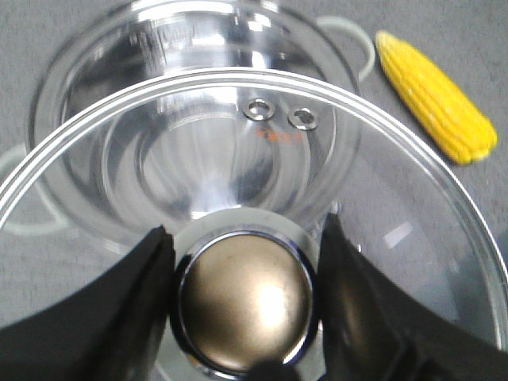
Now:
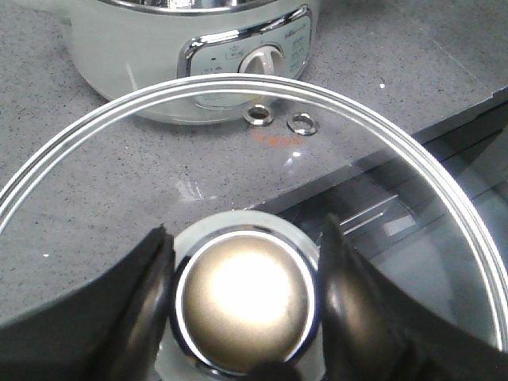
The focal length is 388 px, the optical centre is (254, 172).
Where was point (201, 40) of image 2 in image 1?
hidden
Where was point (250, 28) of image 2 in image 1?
hidden
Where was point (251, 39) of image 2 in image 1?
hidden
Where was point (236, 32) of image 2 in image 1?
hidden
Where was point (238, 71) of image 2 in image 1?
hidden
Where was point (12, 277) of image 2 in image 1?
out of view
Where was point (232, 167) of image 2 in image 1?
hidden
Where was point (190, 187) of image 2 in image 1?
hidden
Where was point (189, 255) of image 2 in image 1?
moved
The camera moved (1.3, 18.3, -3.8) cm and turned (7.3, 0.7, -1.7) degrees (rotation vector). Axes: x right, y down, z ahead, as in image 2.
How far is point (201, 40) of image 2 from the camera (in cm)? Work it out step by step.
Match in image 1: hidden, so can't triangulate
Depth: about 27.7 cm
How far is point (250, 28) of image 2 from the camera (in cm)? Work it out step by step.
Match in image 1: hidden, so can't triangulate
Depth: about 28.1 cm
